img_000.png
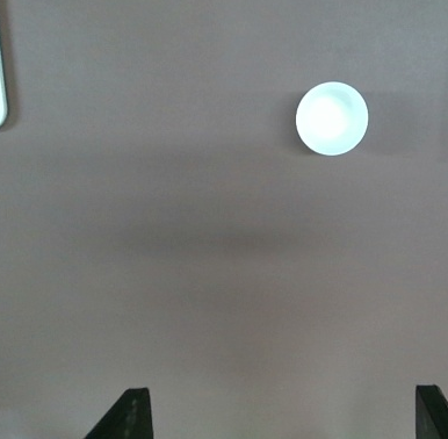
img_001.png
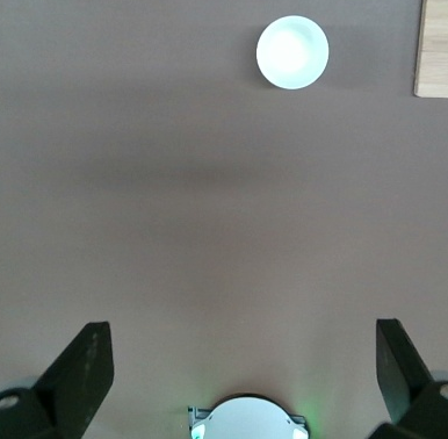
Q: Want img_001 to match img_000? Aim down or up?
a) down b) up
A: b) up
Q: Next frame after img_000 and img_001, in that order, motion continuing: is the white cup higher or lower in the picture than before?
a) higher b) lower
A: a) higher
